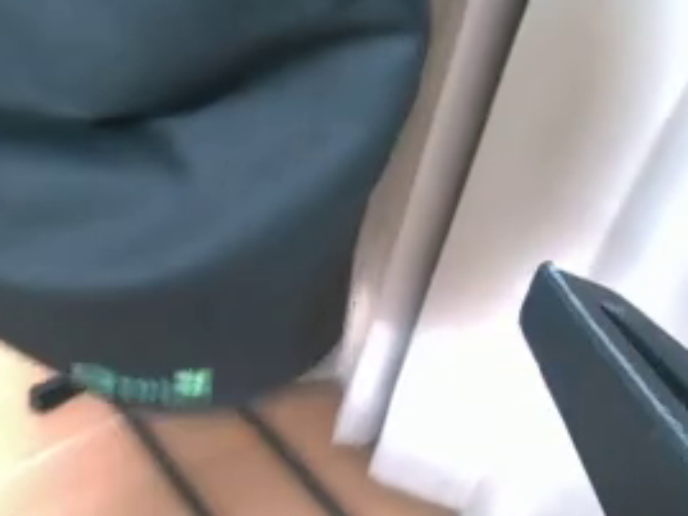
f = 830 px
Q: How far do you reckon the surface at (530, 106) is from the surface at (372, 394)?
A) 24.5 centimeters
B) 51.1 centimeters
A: B
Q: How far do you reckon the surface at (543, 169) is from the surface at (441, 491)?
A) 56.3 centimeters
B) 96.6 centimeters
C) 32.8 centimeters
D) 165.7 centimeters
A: A
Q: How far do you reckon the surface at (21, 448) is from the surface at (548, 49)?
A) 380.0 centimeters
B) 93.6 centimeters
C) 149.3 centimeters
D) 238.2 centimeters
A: B
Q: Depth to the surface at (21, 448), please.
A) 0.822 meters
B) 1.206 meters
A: B
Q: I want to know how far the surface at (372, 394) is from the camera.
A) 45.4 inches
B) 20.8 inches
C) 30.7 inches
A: A
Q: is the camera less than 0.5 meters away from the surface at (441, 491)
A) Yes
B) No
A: B
